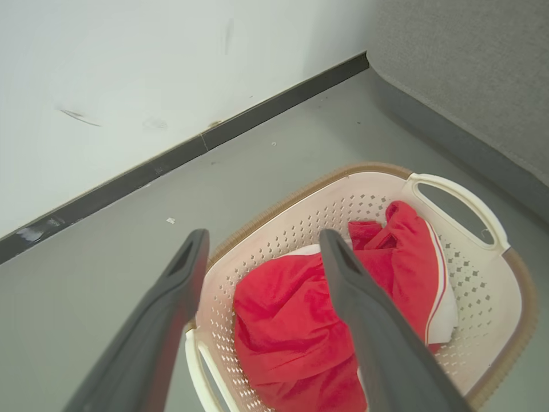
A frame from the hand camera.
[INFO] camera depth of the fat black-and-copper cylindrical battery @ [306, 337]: not visible
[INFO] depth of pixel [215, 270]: 27.5 centimeters
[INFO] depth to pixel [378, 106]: 58.0 centimeters
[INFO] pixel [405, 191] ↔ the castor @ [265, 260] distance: not found
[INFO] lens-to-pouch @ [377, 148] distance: pouch not found
